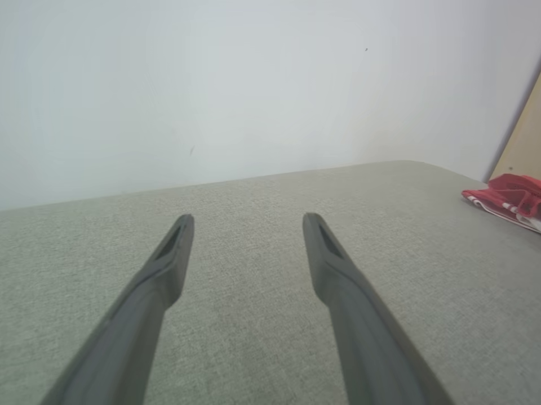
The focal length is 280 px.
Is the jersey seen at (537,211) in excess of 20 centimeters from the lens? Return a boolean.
True

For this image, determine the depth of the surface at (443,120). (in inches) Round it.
It's 34 inches away.

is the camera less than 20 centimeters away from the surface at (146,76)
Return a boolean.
False

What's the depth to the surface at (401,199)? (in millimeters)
Around 374 millimeters.

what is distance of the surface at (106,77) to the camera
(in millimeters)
380 millimeters.

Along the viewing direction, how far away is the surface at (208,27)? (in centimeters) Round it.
I'd estimate 43 centimeters.

